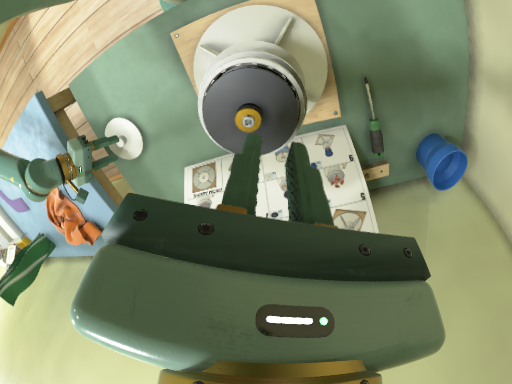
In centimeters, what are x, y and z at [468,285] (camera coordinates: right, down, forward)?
(47.3, 20.8, 29.3)

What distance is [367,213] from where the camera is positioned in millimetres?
392

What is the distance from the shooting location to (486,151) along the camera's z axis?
361 mm

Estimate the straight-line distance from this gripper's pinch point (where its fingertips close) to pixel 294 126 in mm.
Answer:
56

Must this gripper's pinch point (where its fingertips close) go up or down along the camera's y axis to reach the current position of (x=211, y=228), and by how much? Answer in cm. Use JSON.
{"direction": "down", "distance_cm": 3.9}

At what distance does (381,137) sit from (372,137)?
0.02m

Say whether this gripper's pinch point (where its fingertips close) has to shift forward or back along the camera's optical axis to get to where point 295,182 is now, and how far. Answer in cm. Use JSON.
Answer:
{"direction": "back", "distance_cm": 3.7}

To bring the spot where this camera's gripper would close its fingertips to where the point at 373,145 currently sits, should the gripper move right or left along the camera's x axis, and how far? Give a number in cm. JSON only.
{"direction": "right", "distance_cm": 27.0}

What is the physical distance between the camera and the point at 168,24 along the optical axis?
336 millimetres

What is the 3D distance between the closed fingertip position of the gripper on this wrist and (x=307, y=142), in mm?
356

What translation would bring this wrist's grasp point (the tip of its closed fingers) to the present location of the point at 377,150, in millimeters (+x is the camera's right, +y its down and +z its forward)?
(283, -72, 323)

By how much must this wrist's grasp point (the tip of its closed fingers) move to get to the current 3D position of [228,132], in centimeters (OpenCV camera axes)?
(-3.8, -2.6, 4.8)

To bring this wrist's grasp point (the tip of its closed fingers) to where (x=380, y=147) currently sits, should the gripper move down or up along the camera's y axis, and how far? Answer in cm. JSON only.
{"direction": "up", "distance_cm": 7.9}

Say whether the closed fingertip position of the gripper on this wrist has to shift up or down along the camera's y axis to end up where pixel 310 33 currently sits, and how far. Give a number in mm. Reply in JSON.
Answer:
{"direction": "up", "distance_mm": 266}

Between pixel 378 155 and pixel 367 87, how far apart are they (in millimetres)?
171

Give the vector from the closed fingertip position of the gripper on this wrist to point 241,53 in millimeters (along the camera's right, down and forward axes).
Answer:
(-25, -97, 22)

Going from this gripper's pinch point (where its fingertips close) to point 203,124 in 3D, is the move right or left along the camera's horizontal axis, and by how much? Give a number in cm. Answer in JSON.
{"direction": "left", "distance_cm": 6.4}

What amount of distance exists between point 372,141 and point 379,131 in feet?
0.10

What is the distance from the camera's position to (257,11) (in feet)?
1.00

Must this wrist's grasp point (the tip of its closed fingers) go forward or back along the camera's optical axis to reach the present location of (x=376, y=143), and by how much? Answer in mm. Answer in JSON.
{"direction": "forward", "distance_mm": 313}
